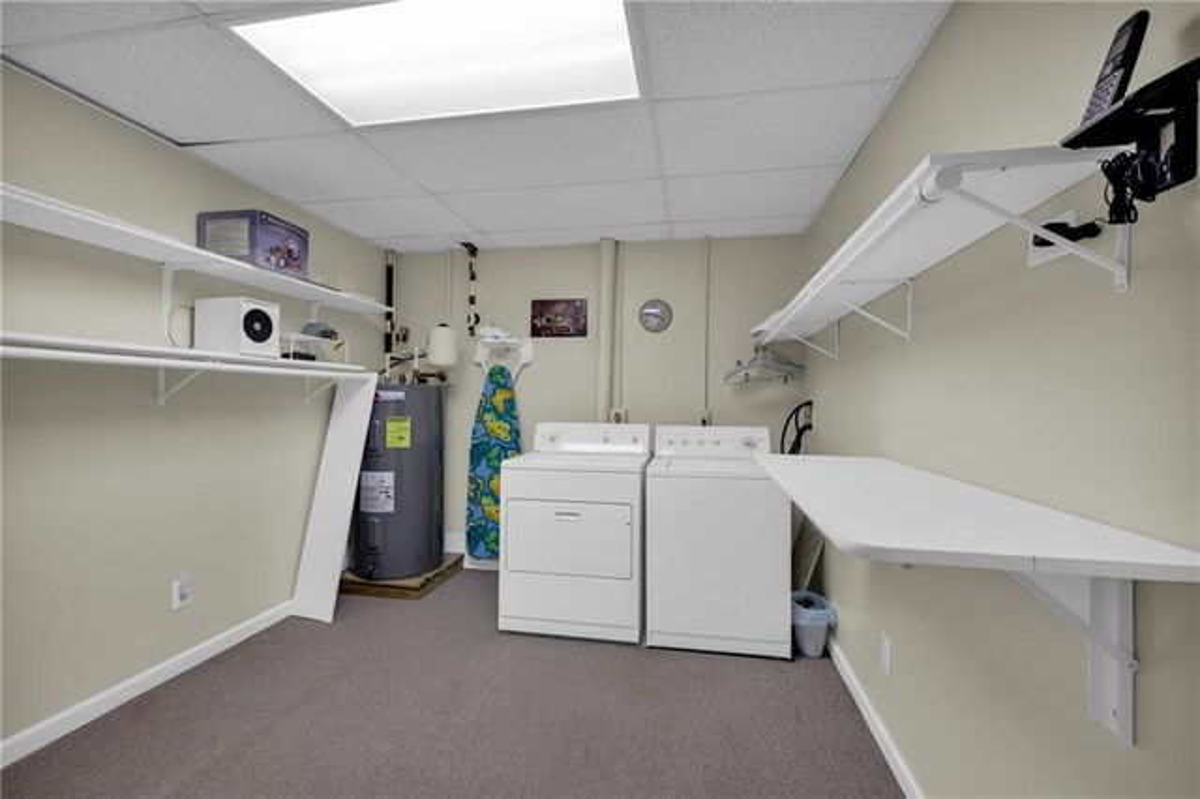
Between the shelf support rod at (1060,241) and the white vertical pipe at (705,329), the one that comes first in depth is the shelf support rod.
Point (120,165) lies at roughly 1.76 m from the camera.
Looking through the camera, point (173,554) is about 1.89 m away.
The estimated depth of point (587,556) from the camera is 2.16 m.
In camera coordinates, point (1187,246) has a depth of 0.88 m.
The distance from the white vertical pipe at (705,329) to point (587,556) is 1.21 m.
